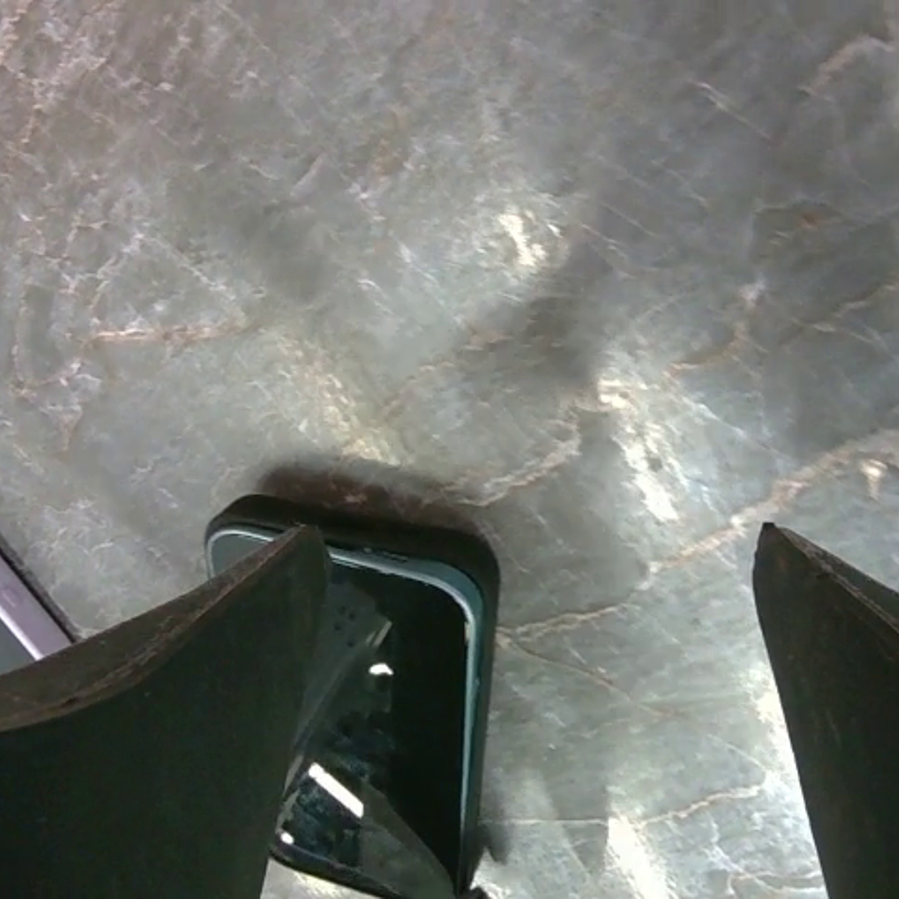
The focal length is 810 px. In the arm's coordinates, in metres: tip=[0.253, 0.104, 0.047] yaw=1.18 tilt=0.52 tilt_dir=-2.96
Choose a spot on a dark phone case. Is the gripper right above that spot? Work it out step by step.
Dark phone case: at (351, 532)
Spot straight below the gripper: (589, 456)
Error right in the picture: about -0.062 m
Error up in the picture: about -0.028 m
Picture right, in the arm's axes = (cos(yaw), sin(yaw)) = (cos(1.18), sin(1.18)) = (0.381, 0.925)
Picture up, in the arm's axes = (-sin(yaw), cos(yaw)) = (-0.925, 0.381)
Move = error right * picture right + error up * picture up = -0.062 * (0.381, 0.925) + (-0.028) * (-0.925, 0.381) = (0.002, -0.068) m
Goal = tip + move = (0.253, 0.104) + (0.002, -0.068) = (0.255, 0.036) m
Length of the move = sqrt(0.002^2 + (-0.068)^2) = 0.068 m
Lined up (within 0.02 m)? 0.068 >= 0.02, so no
